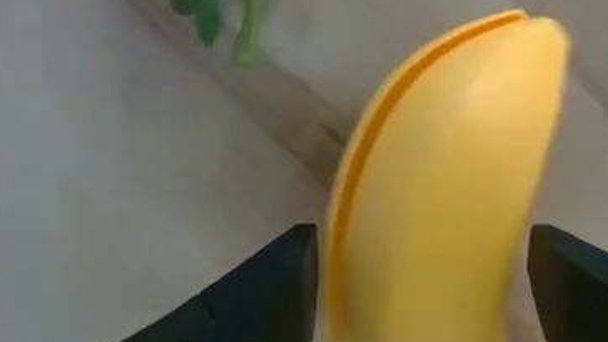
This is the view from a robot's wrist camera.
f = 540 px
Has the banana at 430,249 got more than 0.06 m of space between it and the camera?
Yes

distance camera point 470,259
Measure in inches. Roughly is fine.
It's about 4 in away.

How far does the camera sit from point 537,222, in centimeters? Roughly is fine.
About 11 cm.

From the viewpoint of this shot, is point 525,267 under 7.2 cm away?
No

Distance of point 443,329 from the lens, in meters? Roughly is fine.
About 0.10 m from the camera.

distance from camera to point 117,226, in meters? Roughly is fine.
About 0.13 m from the camera.

